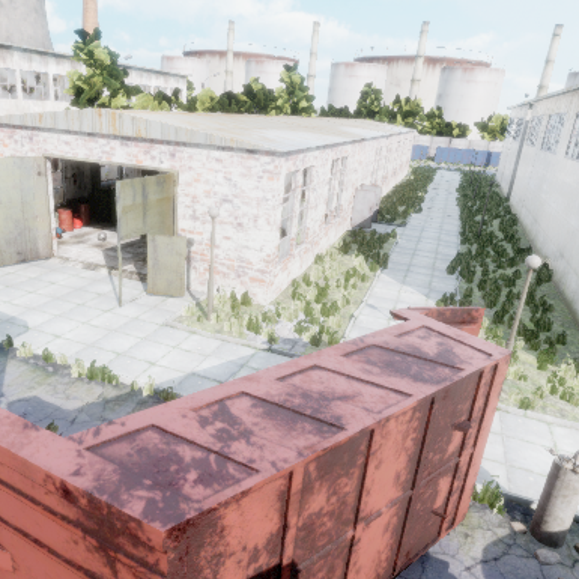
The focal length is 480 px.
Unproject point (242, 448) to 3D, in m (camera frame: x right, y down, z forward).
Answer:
(-0.45, 1.49, 4.49)

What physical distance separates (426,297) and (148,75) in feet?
184

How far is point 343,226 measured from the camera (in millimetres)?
26394

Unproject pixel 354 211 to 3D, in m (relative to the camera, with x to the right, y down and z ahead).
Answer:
(3.61, -4.49, 27.94)

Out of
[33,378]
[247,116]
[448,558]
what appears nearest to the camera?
[448,558]

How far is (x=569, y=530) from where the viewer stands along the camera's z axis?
8335mm

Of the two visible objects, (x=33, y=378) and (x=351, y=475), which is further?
(x=33, y=378)

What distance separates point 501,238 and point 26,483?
1102 inches

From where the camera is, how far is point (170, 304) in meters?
15.4

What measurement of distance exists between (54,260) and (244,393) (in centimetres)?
1557

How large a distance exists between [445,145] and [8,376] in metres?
82.3

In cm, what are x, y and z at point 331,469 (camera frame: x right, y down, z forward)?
(41, 183, 495)

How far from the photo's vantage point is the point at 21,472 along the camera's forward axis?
412 centimetres

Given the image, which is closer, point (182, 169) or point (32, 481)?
point (32, 481)

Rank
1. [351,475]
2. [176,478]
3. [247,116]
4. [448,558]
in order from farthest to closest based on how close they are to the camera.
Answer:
[247,116] → [448,558] → [351,475] → [176,478]

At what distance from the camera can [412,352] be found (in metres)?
6.76

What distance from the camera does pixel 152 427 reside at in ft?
15.3

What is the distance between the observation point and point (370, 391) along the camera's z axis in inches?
227

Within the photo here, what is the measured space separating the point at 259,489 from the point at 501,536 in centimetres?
569

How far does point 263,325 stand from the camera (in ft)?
47.6

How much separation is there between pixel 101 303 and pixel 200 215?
427 centimetres

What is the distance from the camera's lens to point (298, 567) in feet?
16.8

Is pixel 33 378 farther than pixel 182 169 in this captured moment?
No
